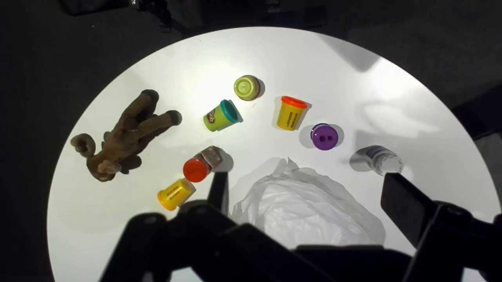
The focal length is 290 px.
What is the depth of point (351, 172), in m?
0.573
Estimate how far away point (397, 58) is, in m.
1.272
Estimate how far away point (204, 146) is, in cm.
60.7
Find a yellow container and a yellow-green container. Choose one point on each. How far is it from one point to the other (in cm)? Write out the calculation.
Yellow container: at (293, 106), depth ~ 52.8 cm
Yellow-green container: at (222, 116), depth ~ 54.8 cm
Difference across the image ~ 13.4 cm
Depth difference = 54.8 - 52.8 = 2.0 cm
Total distance = sqrt(difference across the image**2 + depth difference**2) = sqrt(13.4**2 + 2.0**2) = 13.5 cm
